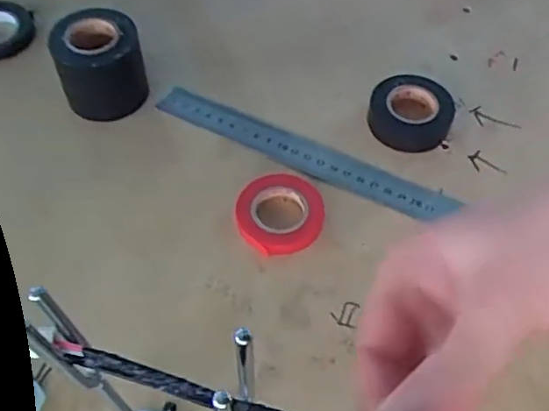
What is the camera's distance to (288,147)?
44.0 cm

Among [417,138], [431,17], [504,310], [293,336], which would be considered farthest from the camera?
[431,17]

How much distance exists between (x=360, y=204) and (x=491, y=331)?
22.8 centimetres

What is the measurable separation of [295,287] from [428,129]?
15.3 centimetres

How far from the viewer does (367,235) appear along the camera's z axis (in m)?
0.397

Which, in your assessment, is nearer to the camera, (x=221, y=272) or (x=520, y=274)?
(x=520, y=274)

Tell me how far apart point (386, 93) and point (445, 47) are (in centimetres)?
9.1

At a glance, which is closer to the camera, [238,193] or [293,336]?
[293,336]

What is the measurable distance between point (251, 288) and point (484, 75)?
0.260 m

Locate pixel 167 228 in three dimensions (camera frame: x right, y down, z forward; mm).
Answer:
(-71, 15, 415)

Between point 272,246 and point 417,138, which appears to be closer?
point 272,246

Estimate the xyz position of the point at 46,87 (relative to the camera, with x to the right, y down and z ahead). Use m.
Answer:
(-0.199, -0.103, 0.540)

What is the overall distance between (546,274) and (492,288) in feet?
0.054

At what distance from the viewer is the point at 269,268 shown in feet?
1.265

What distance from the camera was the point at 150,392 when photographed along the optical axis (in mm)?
339

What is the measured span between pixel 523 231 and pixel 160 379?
134 mm

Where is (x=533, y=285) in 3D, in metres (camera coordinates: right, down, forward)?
(0.078, 0.024, 0.186)

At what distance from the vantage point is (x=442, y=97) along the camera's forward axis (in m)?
0.454

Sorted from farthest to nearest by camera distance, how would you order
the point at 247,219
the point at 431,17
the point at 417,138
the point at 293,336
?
the point at 431,17, the point at 417,138, the point at 247,219, the point at 293,336

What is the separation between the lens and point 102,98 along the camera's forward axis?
17.32 inches

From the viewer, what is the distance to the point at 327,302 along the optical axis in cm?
37.3

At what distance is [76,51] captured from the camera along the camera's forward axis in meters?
0.420

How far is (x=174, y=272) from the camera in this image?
1.282 ft
